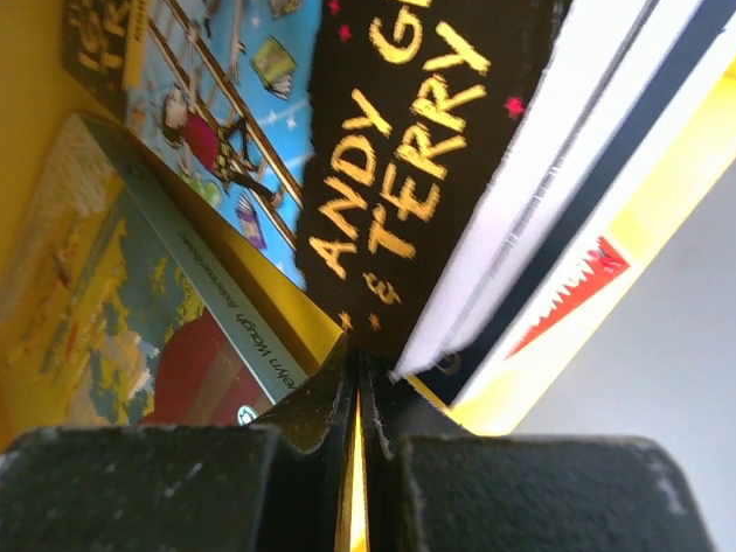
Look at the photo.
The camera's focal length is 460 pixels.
is the black book at [429, 148] more distant from the lens than the yellowish book at [113, 335]
Reply YES or NO.

NO

how far the surface at [568, 225] from the black book at [429, 148]
Round it. Write numbers in words.

four centimetres

Which is farther away in this picture, the surface at [682, 20] or the illustrated blue-cover book at [219, 102]?

the illustrated blue-cover book at [219, 102]

Find the depth of the surface at [556, 195]. Round it. Write numbers in words.

nine centimetres

